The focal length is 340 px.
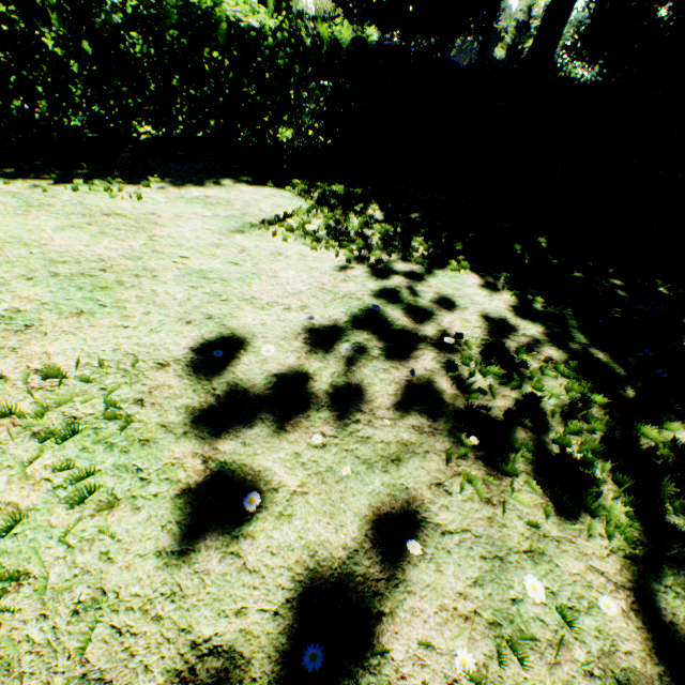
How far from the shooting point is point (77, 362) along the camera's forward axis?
2021 mm

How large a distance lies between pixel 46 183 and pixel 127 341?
330 cm

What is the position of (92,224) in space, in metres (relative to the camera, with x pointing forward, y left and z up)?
(3.41, 2.49, 1.18)

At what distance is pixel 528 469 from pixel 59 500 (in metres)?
2.33

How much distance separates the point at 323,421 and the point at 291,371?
436mm

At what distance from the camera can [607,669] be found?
1.28 m

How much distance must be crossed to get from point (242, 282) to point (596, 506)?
2884mm

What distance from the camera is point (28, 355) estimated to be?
6.77 ft

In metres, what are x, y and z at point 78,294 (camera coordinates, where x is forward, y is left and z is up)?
(2.52, 1.94, 0.35)

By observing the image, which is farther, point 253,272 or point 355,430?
point 253,272

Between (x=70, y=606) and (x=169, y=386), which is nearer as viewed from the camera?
(x=70, y=606)

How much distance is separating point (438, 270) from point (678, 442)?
250 centimetres

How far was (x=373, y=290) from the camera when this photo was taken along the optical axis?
3.28 meters

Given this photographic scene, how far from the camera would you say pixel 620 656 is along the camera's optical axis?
1310 mm

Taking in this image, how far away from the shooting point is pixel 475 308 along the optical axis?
10.9 feet

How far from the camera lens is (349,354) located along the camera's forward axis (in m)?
2.46

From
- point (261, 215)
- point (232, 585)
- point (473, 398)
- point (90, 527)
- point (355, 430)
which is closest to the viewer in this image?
point (232, 585)

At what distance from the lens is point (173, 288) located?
275 centimetres

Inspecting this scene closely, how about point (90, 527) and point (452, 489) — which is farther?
point (452, 489)

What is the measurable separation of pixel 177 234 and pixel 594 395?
395 cm

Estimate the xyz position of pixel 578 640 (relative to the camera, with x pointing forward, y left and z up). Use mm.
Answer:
(1333, -919, -1160)

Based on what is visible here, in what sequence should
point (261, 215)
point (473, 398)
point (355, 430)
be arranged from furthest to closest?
point (261, 215)
point (473, 398)
point (355, 430)

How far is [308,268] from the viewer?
135 inches
